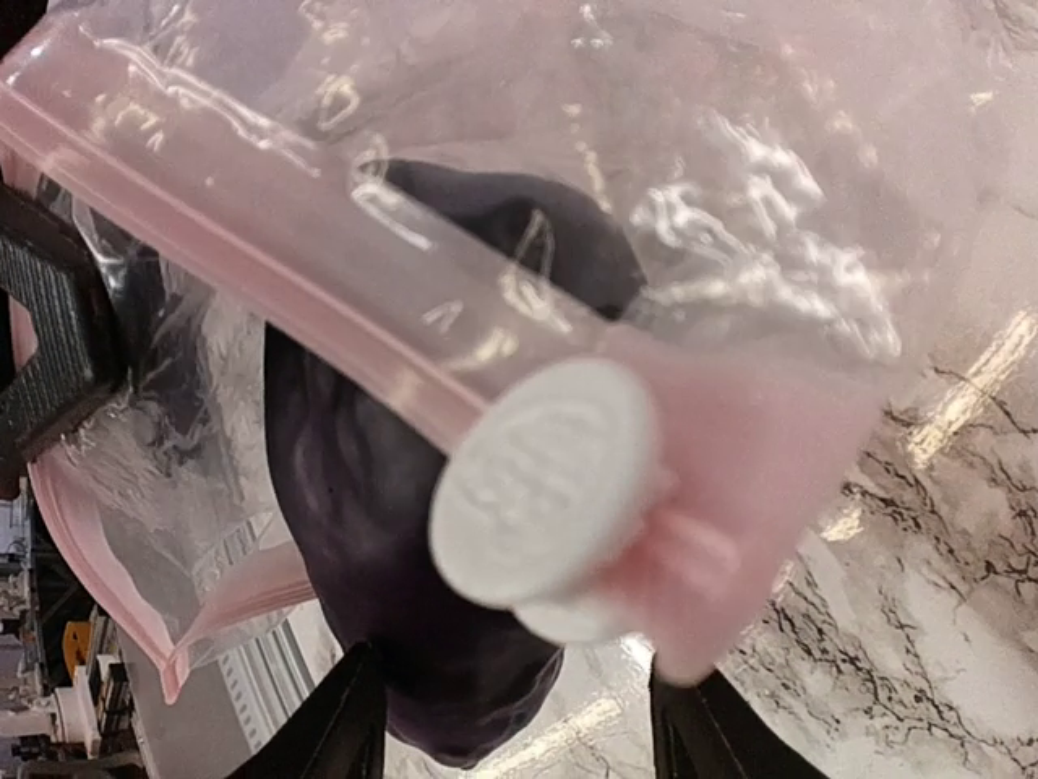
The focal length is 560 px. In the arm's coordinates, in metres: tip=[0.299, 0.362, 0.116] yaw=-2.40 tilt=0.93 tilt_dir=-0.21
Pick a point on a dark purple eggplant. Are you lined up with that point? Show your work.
Dark purple eggplant: pixel (390, 536)
Going straight down, the gripper lands at: (511, 668)
Error right in the image ≈ 0.001 m
Error up in the image ≈ 0.026 m
Image right, in the arm's axes = (cos(yaw), sin(yaw)) = (cos(-2.40), sin(-2.40)) = (-0.737, -0.675)
Image up, in the arm's axes = (-sin(yaw), cos(yaw)) = (0.675, -0.737)
Move = error right × image right + error up × image up = 0.001 × (-0.737, -0.675) + 0.026 × (0.675, -0.737) = (0.017, -0.020) m
Target = tip + move = (0.299, 0.362) + (0.017, -0.020) = (0.316, 0.342) m
Distance to move = √(0.017² + (-0.020)²) = 0.026 m
Lined up (within 0.02 m)? 0.026 ≥ 0.02, so no
